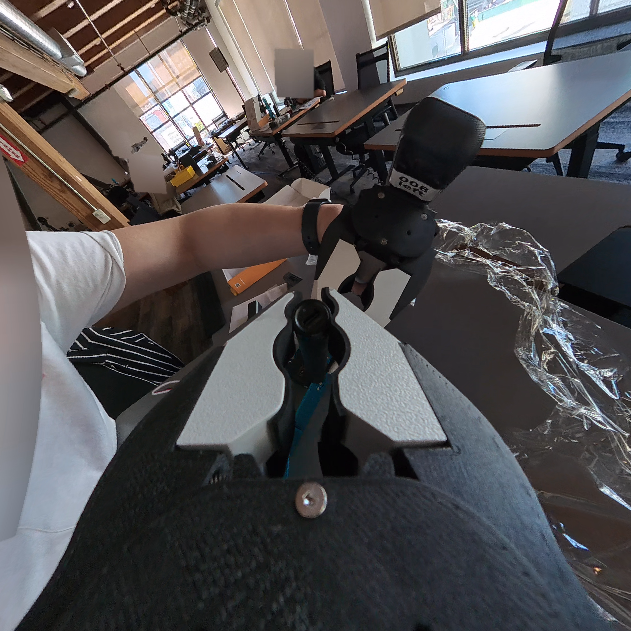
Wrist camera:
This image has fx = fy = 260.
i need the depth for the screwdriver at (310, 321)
Roughly 112 mm.
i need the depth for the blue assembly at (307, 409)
Roughly 169 mm.
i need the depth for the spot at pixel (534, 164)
Roughly 1940 mm.
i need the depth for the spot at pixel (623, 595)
Roughly 143 mm.
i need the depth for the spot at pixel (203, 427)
Roughly 67 mm.
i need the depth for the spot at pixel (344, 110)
Roughly 2331 mm.
